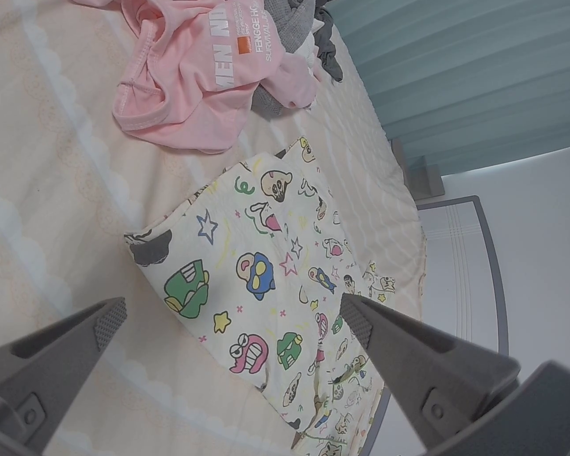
Prompt: Determine whether the surface at 299,203 is positioned at a distance of less than 22 in from the camera. Yes or no?
Response: Yes

Prompt: When you look at this picture and think about how far things are from the camera, which would you say is nearer, the surface at 408,156 or the surface at 72,21?
Response: The surface at 72,21

Prompt: Please tell me the depth of the surface at 289,178 as seen from the camera. Report lengths in inches.
Response: 11.0 in

Prompt: What's the camera's distance to the surface at 235,385 (inches)?
Response: 8.6 in

Prompt: Give me the range from the camera to the surface at 197,246. Report lengths in inches.
Response: 6.4 in

Prompt: Where along the depth axis is the surface at 403,189, counting from the camera (inches)?
Response: 36.8 in

Prompt: What's the distance between the surface at 289,178 and the surface at 235,385 (inches)?
Response: 9.5 in

